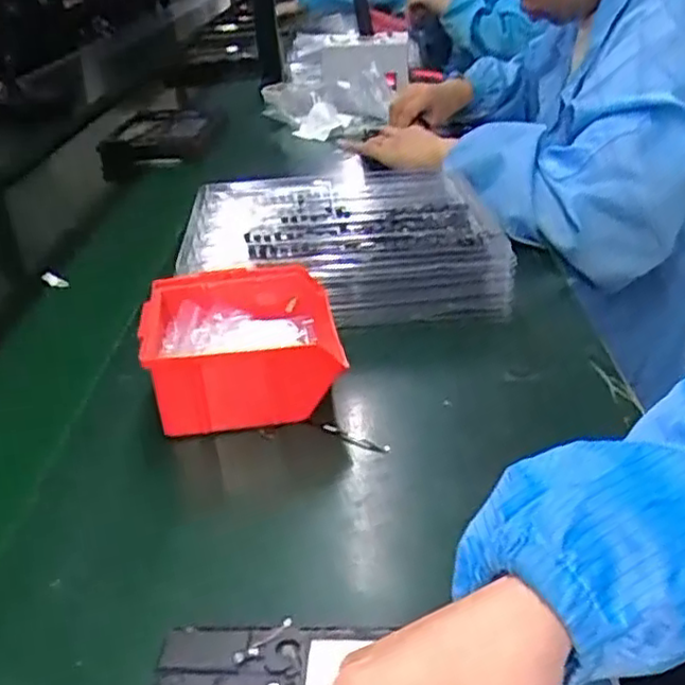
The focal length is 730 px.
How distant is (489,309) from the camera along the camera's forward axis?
0.597m

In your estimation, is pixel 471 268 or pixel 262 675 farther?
pixel 471 268

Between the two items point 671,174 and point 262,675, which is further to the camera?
point 671,174

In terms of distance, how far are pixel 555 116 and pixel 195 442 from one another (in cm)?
66.4

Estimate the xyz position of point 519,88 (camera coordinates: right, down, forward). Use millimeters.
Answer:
(254, -366, 1045)

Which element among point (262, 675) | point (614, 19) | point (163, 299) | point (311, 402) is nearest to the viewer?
point (262, 675)

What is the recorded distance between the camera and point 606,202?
2.263ft

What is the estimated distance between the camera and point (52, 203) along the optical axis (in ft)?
3.947

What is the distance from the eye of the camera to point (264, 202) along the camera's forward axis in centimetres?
72.7

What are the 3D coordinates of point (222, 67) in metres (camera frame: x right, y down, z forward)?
(-0.254, -0.581, 1.533)

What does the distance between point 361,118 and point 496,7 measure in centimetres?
53.7

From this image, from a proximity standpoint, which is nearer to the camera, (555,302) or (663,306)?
(555,302)

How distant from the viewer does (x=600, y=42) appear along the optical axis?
80.5cm

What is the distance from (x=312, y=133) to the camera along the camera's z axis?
113.2 cm

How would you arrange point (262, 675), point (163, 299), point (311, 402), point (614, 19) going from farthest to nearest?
point (614, 19) → point (163, 299) → point (311, 402) → point (262, 675)

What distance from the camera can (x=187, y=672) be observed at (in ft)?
1.052

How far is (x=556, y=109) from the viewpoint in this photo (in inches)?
35.92

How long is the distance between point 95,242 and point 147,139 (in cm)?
17.4

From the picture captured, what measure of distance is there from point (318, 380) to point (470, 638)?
251 mm

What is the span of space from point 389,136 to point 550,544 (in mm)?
693

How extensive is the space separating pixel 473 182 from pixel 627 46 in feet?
0.659

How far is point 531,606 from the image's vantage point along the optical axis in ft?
0.841

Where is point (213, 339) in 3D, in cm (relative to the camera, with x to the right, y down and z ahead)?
(-9.3, -0.2, 52.6)
